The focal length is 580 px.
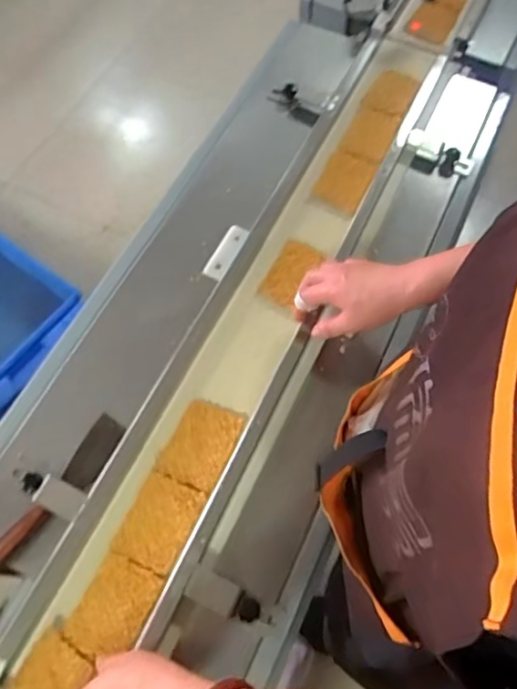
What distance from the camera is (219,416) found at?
0.68 meters

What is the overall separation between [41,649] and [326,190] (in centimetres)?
62.5

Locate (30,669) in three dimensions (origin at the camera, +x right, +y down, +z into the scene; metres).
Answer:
(-0.216, 0.308, 0.594)

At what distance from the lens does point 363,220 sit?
0.77 meters

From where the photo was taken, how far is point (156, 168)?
1893 millimetres

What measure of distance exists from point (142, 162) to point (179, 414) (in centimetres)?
141.3

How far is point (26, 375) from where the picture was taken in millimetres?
1359

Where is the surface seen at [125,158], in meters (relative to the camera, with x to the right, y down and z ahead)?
(-0.433, -0.611, 1.860)

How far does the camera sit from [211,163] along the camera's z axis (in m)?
0.84

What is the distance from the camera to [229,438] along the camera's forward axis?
2.191ft

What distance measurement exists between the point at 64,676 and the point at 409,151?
0.75 meters

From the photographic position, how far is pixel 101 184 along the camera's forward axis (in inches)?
69.19

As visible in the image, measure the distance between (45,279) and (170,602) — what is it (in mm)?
1111

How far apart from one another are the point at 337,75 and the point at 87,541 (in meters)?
0.74

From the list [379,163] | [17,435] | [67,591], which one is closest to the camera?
[67,591]

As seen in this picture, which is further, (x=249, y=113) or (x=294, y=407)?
(x=249, y=113)

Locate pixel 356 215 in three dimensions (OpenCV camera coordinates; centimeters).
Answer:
(13.3, -17.6, 76.3)

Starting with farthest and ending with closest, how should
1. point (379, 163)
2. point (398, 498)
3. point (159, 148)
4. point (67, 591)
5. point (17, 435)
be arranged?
point (159, 148)
point (379, 163)
point (17, 435)
point (67, 591)
point (398, 498)

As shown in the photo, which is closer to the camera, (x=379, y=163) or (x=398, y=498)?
(x=398, y=498)

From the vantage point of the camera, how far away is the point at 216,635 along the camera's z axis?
0.63 metres

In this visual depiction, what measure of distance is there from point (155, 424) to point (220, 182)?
36.3 centimetres

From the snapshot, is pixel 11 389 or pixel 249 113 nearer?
pixel 249 113

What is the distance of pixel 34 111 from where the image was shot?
6.712 feet
